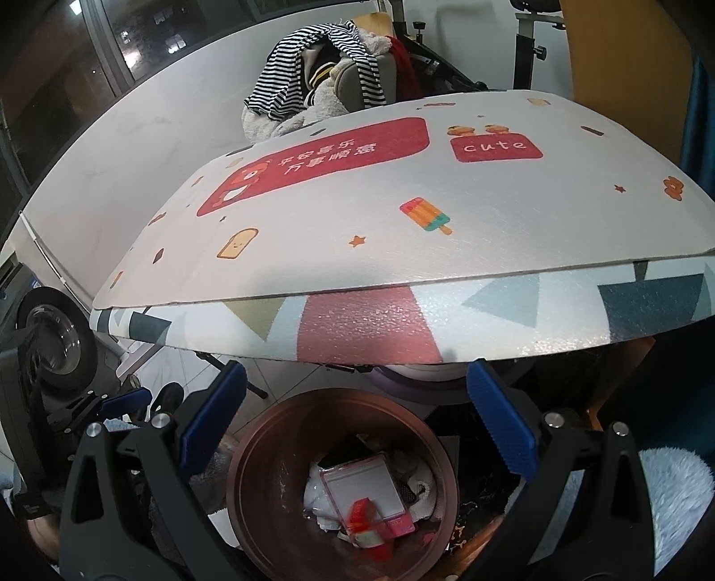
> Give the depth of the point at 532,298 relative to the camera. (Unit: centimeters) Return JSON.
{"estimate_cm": 12.6}
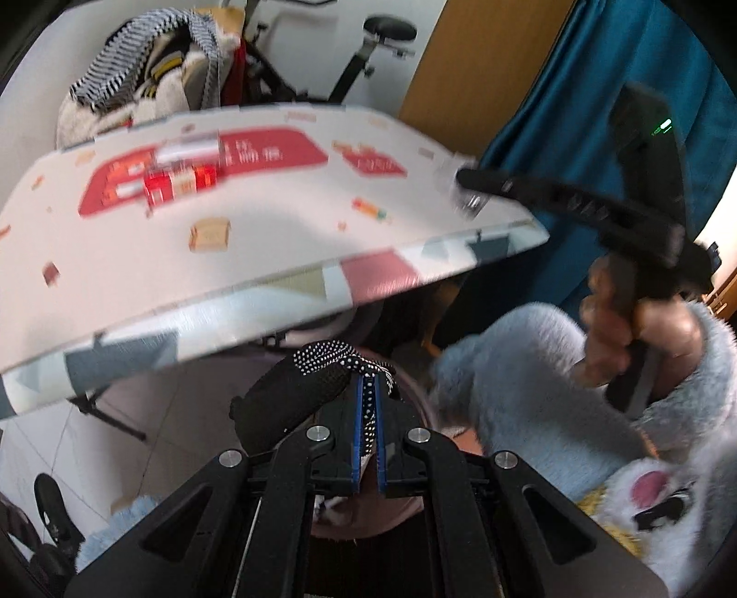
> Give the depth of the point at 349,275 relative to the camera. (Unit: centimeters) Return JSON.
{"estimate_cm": 26.5}
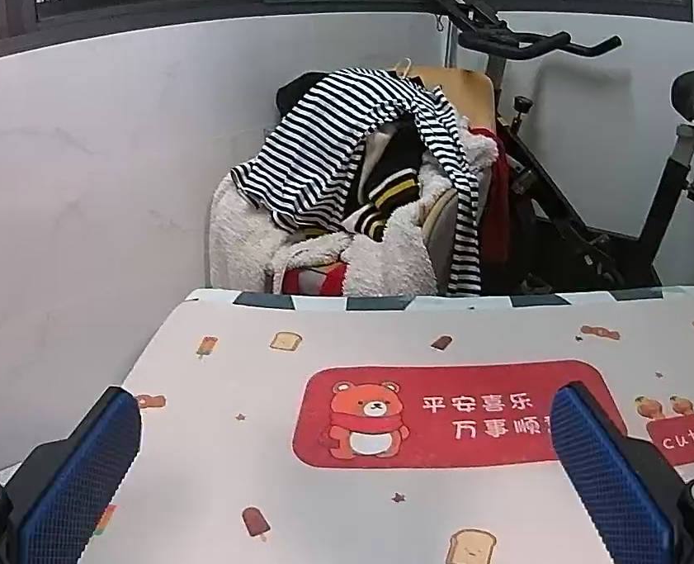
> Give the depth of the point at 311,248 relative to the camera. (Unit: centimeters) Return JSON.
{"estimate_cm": 109.6}
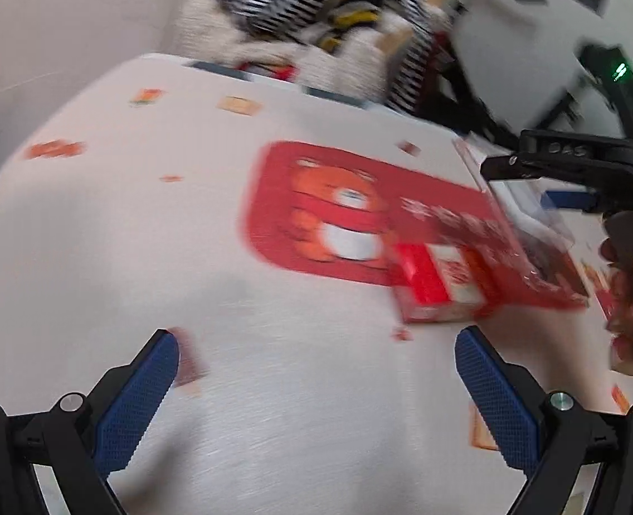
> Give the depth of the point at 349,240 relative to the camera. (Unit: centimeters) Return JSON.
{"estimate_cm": 27.4}
